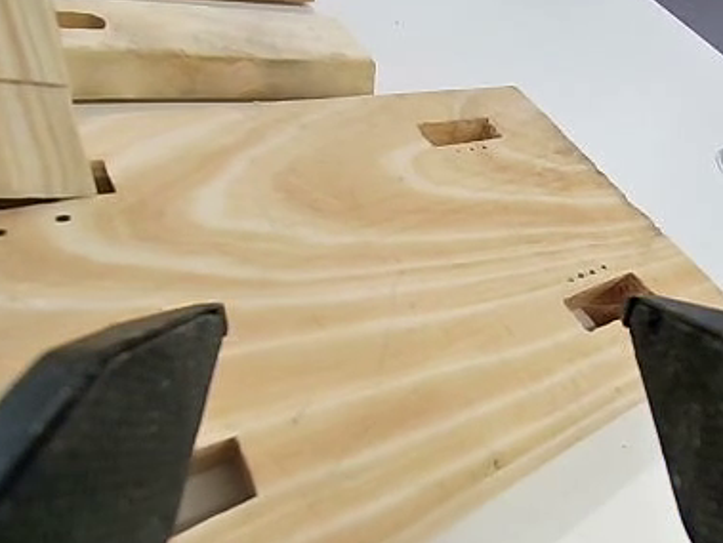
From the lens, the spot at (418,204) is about 7.3 inches away.
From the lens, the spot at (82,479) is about 2.7 inches away.
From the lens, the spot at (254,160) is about 7.4 inches away.
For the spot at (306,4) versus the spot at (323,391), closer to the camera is the spot at (323,391).
